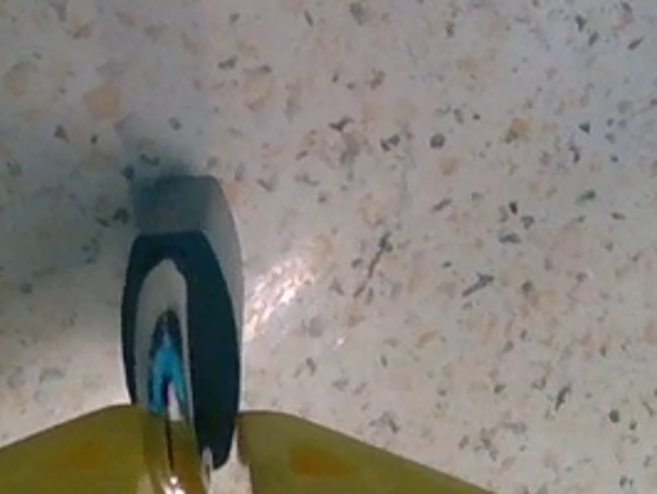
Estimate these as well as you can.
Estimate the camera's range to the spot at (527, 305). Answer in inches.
Approx. 5.9 inches

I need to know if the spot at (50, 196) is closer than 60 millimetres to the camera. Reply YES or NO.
NO

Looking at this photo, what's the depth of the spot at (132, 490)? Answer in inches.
Approx. 3.0 inches

